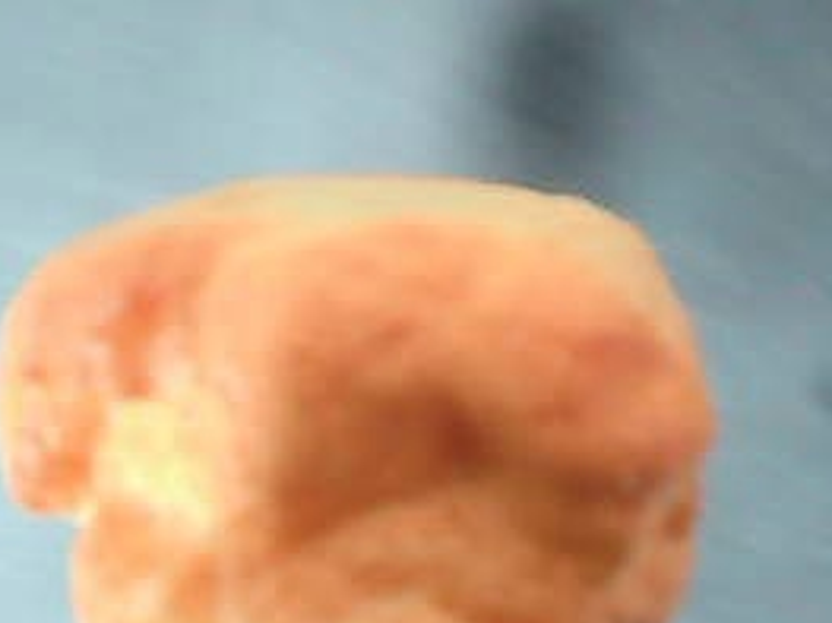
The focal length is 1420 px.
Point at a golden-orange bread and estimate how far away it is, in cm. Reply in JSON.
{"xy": [374, 431], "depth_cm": 8.1}
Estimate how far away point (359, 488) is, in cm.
8.2
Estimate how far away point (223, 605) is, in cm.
8.2
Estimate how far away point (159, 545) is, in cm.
8.4
